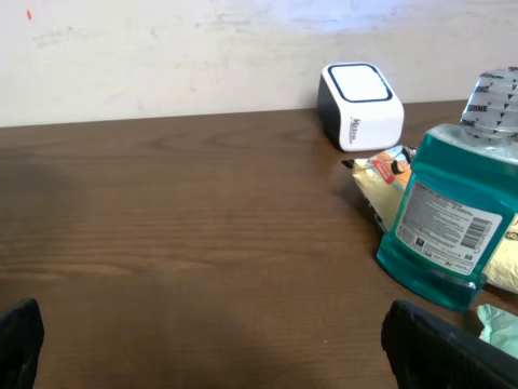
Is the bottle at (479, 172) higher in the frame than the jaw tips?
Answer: yes
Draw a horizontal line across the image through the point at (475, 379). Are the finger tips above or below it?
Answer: above
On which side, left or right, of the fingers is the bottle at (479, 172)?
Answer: right
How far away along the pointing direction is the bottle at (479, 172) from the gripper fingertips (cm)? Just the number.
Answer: 13.3
